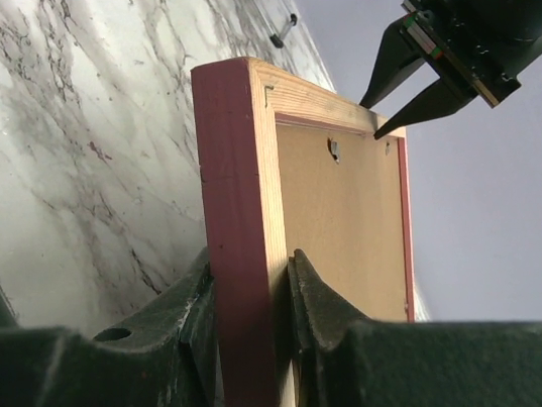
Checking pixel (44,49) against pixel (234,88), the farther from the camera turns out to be pixel (44,49).
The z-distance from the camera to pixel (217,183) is 0.117 meters.
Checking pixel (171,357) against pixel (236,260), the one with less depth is pixel (171,357).
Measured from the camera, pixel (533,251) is 0.739 meters away.
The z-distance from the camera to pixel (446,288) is 0.823 meters.
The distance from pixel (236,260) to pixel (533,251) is 0.808 meters.
